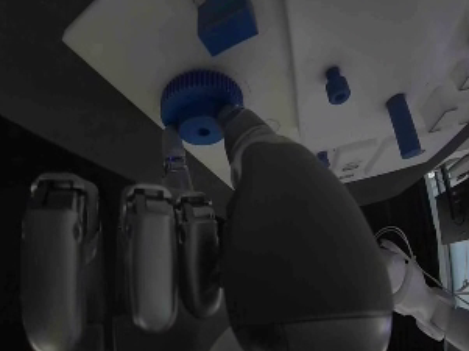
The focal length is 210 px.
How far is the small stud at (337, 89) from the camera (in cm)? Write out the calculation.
Real size ≈ 1.8 cm
Edges: (335, 66), (339, 104)
Size in the image = sqrt((339 - 335)^2 + (104 - 66)^2) = 38 px
Depth = focal length * real size / size in the image = 210 * 1.8 / 38 = 9.9 cm
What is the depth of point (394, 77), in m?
0.11
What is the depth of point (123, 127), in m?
0.18
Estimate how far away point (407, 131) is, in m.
0.11
